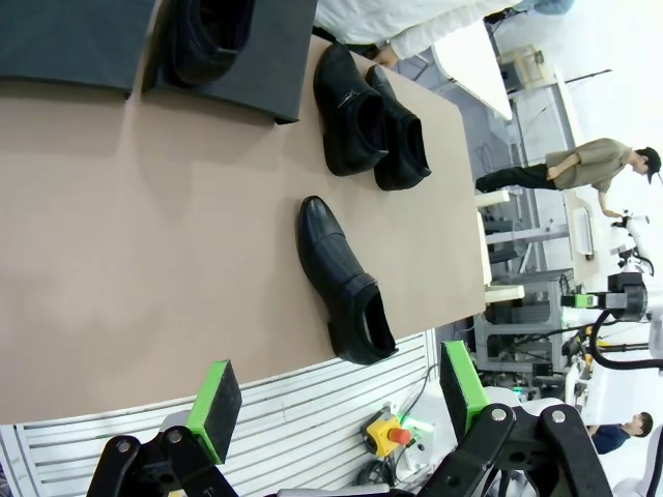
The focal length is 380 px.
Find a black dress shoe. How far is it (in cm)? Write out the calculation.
Location: (363, 341)
Edges: (310, 196), (372, 362)
Apparent size = √((372 - 310)² + (362 - 196)²) = 177 px
Actual size ≈ 26.6 cm
Depth = focal length · actual size / apparent size = 380 · 26.6 / 177 = 57.1 cm
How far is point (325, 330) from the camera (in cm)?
59.1
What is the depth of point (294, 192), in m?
0.577
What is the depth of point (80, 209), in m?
0.360
